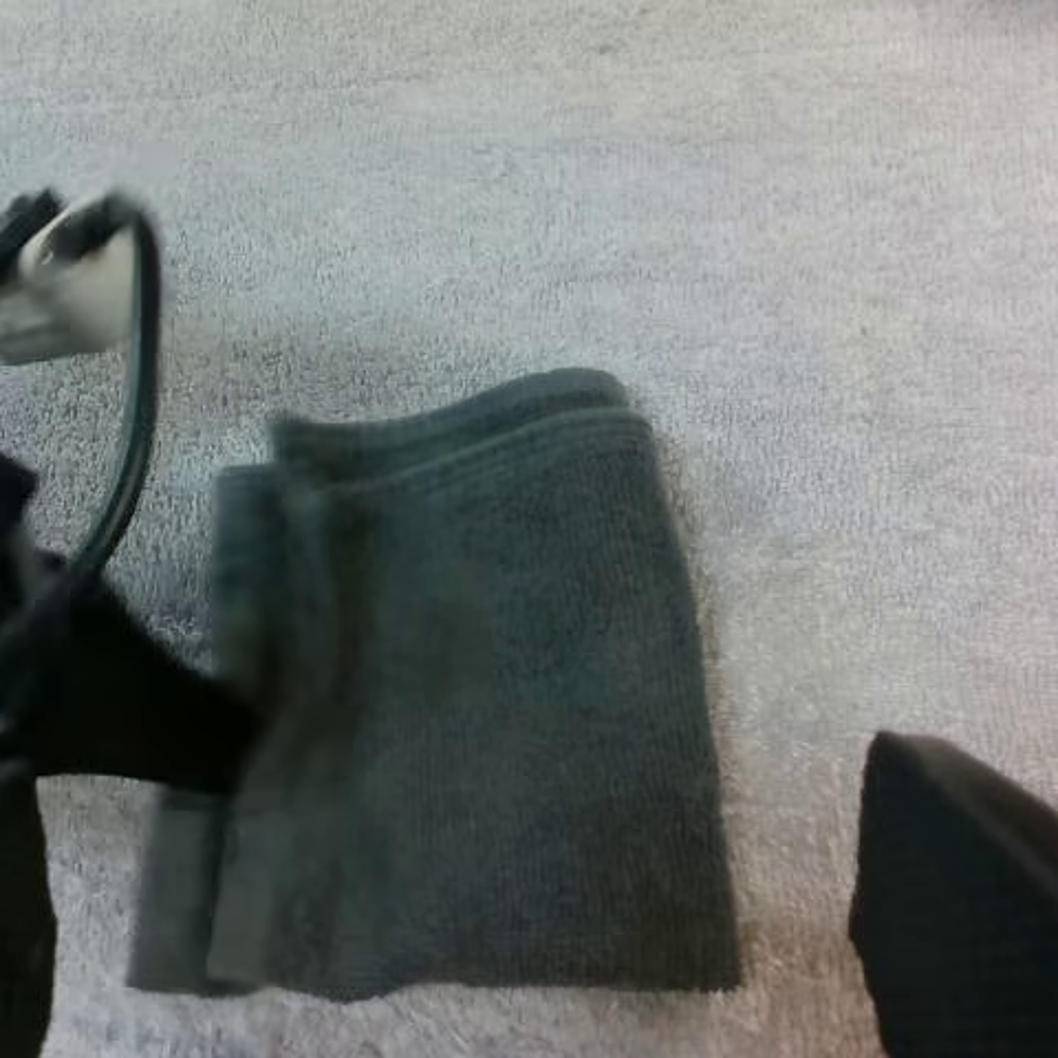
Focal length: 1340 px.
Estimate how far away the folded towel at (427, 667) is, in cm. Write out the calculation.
True size ≈ 16.1 cm
Edges: (421, 412), (435, 981)
Size in pixels = √((435 − 421)² + (981 − 412)²) = 569 px
Distance = focal length × true size ÷ size in pixels = 1340 × 16.1 ÷ 569 = 37.9 cm
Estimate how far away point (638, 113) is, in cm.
41.9
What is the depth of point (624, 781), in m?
0.343
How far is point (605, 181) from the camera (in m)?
0.413
